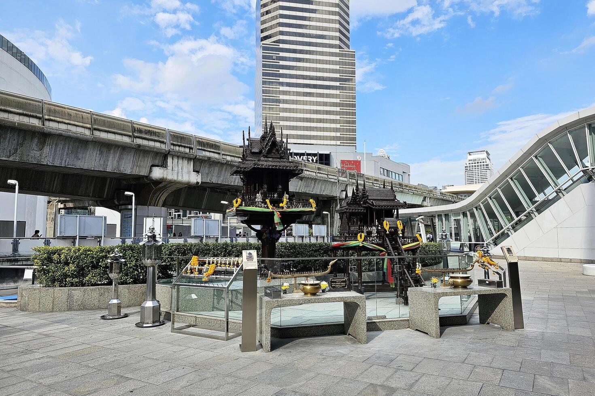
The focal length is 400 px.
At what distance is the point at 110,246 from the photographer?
1535 centimetres

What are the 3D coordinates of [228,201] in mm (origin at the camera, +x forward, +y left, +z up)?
(43250, 7510, -332)

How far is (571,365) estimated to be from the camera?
24.3 feet

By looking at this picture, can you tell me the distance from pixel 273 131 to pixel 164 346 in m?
12.6

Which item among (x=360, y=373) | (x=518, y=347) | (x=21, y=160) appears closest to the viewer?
(x=360, y=373)

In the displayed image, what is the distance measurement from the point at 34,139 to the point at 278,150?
15236 millimetres

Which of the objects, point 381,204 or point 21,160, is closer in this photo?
point 381,204

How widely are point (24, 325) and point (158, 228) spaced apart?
5246 millimetres

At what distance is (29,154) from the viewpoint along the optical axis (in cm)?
2353

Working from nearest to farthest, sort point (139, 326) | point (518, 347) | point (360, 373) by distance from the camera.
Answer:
point (360, 373) → point (518, 347) → point (139, 326)

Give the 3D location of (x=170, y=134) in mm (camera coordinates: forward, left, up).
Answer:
(30297, 9731, 4858)

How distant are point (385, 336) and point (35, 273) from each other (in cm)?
1418

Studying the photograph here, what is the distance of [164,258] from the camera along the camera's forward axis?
51.9 ft

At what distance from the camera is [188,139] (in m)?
31.6

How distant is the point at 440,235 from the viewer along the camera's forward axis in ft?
162

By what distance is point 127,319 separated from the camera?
40.3 feet

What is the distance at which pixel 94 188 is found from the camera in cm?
3216

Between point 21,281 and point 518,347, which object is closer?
point 518,347

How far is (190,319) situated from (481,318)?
27.0ft

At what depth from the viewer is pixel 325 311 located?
1062cm

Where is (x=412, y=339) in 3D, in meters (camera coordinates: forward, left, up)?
(9.61, -2.80, -3.45)

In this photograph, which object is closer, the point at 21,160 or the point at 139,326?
the point at 139,326

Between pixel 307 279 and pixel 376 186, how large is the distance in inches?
1967
